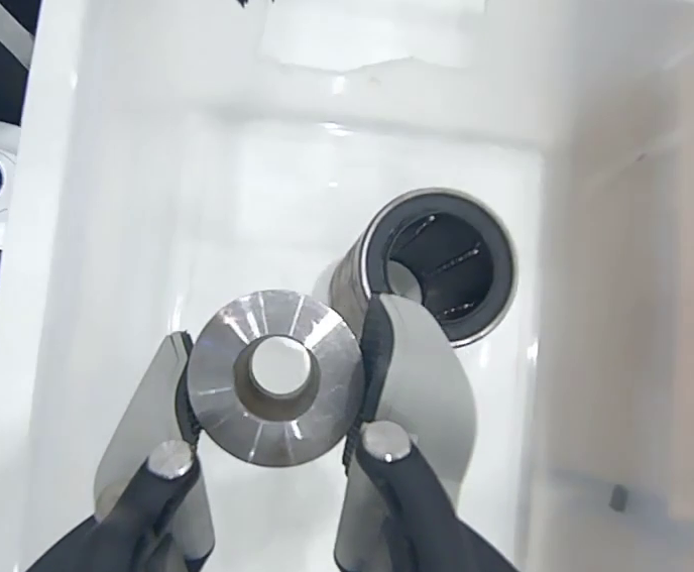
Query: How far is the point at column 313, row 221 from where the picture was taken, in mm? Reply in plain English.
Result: Seen from the camera, the point at column 313, row 221 lies at a depth of 222 millimeters.
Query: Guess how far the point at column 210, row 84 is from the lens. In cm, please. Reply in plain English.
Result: The distance from the camera to the point at column 210, row 84 is 20.6 centimeters.
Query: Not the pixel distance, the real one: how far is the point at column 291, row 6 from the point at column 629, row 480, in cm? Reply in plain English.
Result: From the point at column 291, row 6 to the point at column 629, row 480 it is 19.8 centimeters.
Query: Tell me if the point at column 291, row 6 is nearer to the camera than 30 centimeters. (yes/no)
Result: yes
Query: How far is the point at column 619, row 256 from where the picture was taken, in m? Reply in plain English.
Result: The distance from the camera to the point at column 619, row 256 is 0.192 meters.
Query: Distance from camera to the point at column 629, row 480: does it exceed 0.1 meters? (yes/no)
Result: yes
